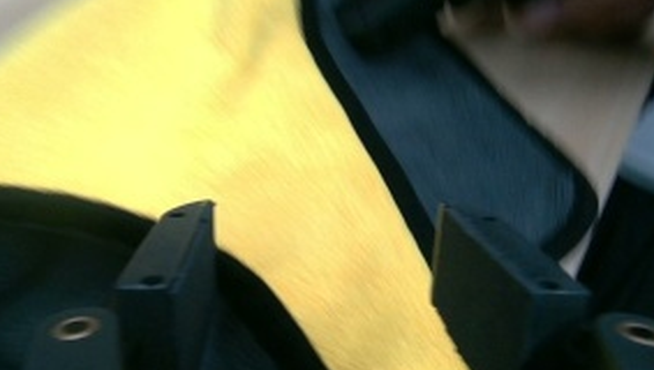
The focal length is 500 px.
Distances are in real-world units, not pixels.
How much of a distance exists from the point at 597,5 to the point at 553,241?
0.417 feet

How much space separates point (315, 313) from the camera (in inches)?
6.02

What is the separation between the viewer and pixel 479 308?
0.280ft

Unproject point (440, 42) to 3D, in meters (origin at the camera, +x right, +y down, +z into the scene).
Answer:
(0.054, -0.068, 0.253)

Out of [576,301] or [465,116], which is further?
[465,116]

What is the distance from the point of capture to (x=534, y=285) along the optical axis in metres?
0.072

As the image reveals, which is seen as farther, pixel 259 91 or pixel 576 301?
pixel 259 91

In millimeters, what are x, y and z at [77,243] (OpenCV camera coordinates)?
(-76, 18, 144)

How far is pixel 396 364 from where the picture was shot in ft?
0.489

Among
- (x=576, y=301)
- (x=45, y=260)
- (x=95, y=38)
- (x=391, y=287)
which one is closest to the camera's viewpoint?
(x=576, y=301)

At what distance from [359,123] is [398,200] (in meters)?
0.040

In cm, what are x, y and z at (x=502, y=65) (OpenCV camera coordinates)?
(8.2, -5.6, 25.1)

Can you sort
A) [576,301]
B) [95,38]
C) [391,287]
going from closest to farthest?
[576,301] < [391,287] < [95,38]

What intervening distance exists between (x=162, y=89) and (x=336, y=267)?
0.100m

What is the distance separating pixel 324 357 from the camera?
0.476 feet

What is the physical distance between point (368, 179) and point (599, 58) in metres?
0.153

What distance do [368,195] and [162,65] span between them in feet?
0.327

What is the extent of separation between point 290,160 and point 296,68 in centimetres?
5.4

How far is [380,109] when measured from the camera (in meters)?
0.218

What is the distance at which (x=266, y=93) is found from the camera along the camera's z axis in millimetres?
209

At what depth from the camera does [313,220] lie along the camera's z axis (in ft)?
0.574

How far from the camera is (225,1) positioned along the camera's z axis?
23.1 cm

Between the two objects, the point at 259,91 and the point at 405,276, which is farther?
the point at 259,91
